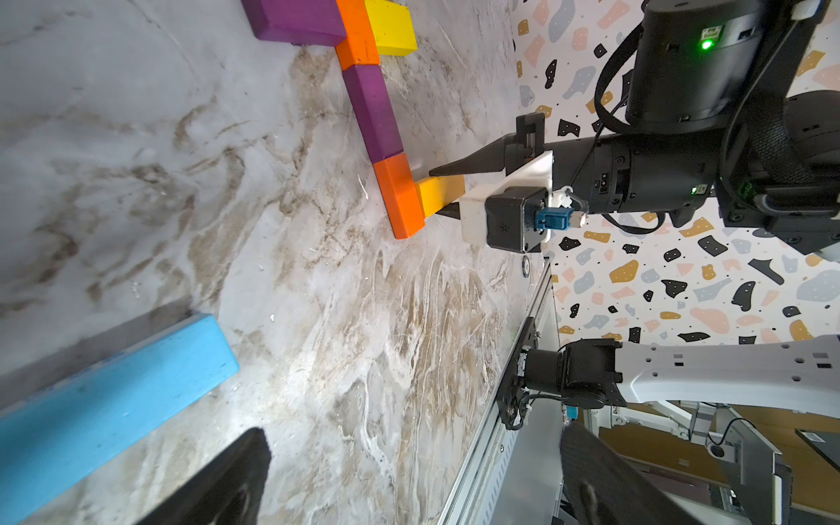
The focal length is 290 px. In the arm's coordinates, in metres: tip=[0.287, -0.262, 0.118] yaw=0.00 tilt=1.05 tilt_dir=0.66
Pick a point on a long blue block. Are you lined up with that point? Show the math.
Long blue block: at (68, 429)
Where the gripper would land if lowered straight down: (255, 386)
Offset right in the image ≈ -0.066 m
Offset up in the image ≈ 0.003 m
Image right, in the arm's axes = (cos(yaw), sin(yaw)) = (cos(0.00), sin(0.00)) = (1.000, 0.000)
Image up, in the arm's axes = (-sin(yaw), cos(yaw)) = (0.000, 1.000)
Move = offset right * image right + offset up * image up = -0.066 * (1.000, 0.000) + 0.003 * (0.000, 1.000) = (-0.066, 0.003) m
Target = tip + move = (0.287, -0.262) + (-0.066, 0.003) = (0.221, -0.259) m
Distance to move = sqrt((-0.066)^2 + 0.003^2) = 0.066 m
Lined up (within 0.02 m)? 0.066 >= 0.02, so no
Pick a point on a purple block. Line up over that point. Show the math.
Purple block: at (363, 77)
Where the gripper would land if lowered straight down: (255, 386)
Offset right in the image ≈ 0.056 m
Offset up in the image ≈ 0.189 m
Image right, in the arm's axes = (cos(yaw), sin(yaw)) = (cos(0.00), sin(0.00)) = (1.000, 0.000)
Image up, in the arm's axes = (-sin(yaw), cos(yaw)) = (0.000, 1.000)
Move = offset right * image right + offset up * image up = 0.056 * (1.000, 0.000) + 0.189 * (0.000, 1.000) = (0.056, 0.189) m
Target = tip + move = (0.287, -0.262) + (0.056, 0.189) = (0.343, -0.073) m
Distance to move = sqrt(0.056^2 + 0.189^2) = 0.197 m
Lined up before moving (within 0.02 m)? 0.197 >= 0.02, so no
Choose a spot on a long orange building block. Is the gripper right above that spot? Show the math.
Long orange building block: at (357, 51)
Where the gripper would land if lowered straight down: (255, 386)
Offset right in the image ≈ 0.049 m
Offset up in the image ≈ 0.202 m
Image right, in the arm's axes = (cos(yaw), sin(yaw)) = (cos(0.00), sin(0.00)) = (1.000, 0.000)
Image up, in the arm's axes = (-sin(yaw), cos(yaw)) = (0.000, 1.000)
Move = offset right * image right + offset up * image up = 0.049 * (1.000, 0.000) + 0.202 * (0.000, 1.000) = (0.049, 0.202) m
Target = tip + move = (0.287, -0.262) + (0.049, 0.202) = (0.336, -0.060) m
Distance to move = sqrt(0.049^2 + 0.202^2) = 0.208 m
Lined up (within 0.02 m)? 0.208 >= 0.02, so no
